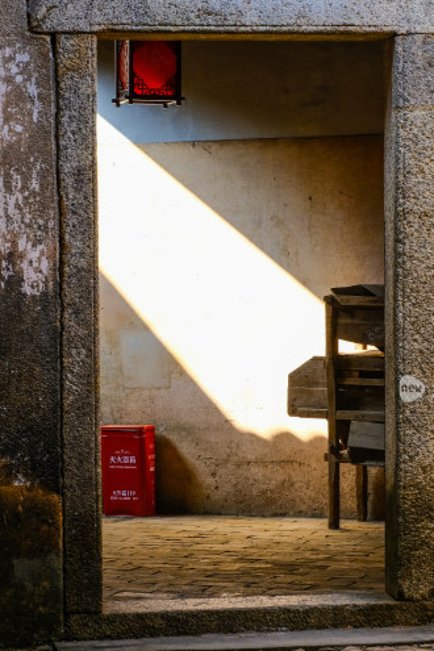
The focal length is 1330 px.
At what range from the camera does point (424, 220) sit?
21.2 feet

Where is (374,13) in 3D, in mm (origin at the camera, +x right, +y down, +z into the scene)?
(752, -1488, 6409)

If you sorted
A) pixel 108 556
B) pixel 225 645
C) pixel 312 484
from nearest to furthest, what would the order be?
1. pixel 225 645
2. pixel 108 556
3. pixel 312 484

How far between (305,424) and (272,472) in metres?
0.46

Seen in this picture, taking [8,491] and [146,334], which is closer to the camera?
[8,491]

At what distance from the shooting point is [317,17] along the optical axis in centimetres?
638

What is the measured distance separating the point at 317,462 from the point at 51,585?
4242mm

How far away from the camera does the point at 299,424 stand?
33.7 ft

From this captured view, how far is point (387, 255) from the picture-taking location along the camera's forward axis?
265 inches

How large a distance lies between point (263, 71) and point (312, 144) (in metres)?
0.68

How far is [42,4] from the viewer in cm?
630

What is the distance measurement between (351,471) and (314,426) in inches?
19.1

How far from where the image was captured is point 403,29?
6433mm

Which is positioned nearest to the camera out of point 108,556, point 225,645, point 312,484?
point 225,645

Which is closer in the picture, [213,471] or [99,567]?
[99,567]

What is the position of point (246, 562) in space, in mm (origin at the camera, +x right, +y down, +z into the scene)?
(177, 1423, 7940)

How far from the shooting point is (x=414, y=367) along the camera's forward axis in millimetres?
6484

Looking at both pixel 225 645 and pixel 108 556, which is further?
pixel 108 556

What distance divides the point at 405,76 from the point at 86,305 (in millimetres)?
1892

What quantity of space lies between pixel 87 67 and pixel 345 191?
14.1ft

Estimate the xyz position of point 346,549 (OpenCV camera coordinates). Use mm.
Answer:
(834, 1440, 8491)

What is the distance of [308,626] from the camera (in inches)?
251

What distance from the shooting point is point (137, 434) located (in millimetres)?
10283
